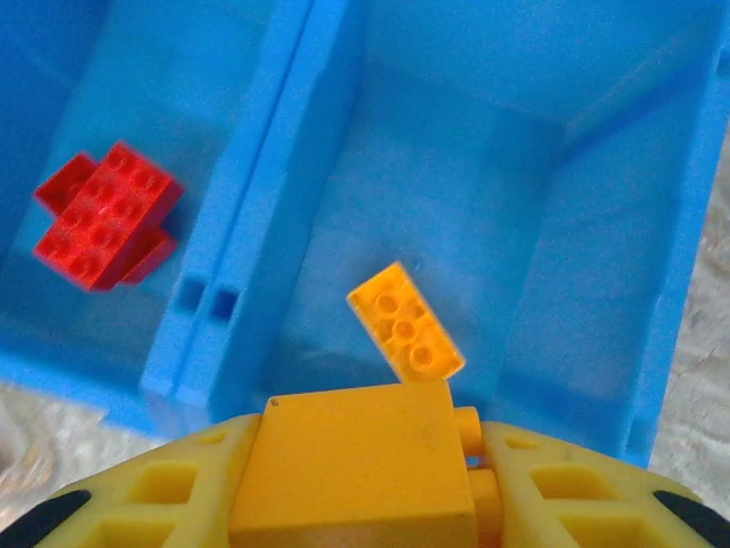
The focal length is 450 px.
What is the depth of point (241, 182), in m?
0.14
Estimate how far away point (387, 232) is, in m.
0.26
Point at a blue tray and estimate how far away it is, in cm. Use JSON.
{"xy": [520, 148], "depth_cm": 26.5}
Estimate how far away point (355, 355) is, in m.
0.25
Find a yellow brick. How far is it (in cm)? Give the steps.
Location: (389, 305)
Opposite edges: (379, 348), (433, 312)
Span in pixels = sqrt((433 - 379)^2 + (348 - 312)^2) = 65 px
Real span: about 3.3 cm
Distance = focal length * real span / span in pixels = 450 * 3.3 / 65 = 22.8 cm
